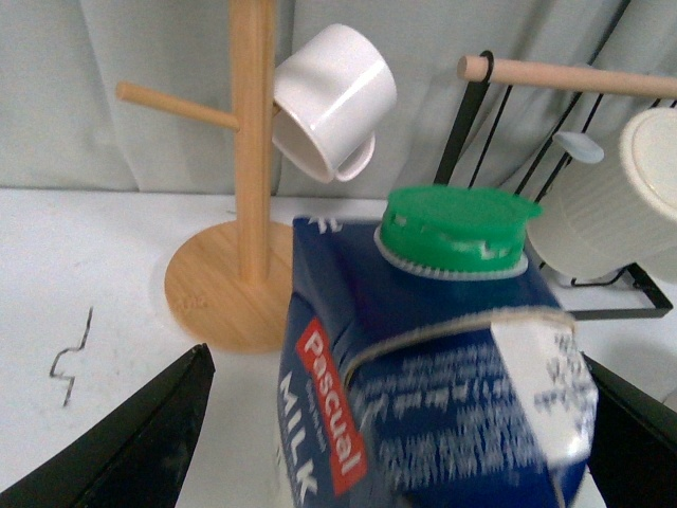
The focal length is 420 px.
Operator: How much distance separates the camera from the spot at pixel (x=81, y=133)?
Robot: ~31.3 cm
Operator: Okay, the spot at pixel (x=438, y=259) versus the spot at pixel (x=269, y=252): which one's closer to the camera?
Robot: the spot at pixel (x=438, y=259)
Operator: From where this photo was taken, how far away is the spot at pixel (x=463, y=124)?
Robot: ~26.6 cm
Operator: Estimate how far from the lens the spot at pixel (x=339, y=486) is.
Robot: ~10.5 cm
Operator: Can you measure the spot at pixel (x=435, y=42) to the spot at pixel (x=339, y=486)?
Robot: ~28.3 cm
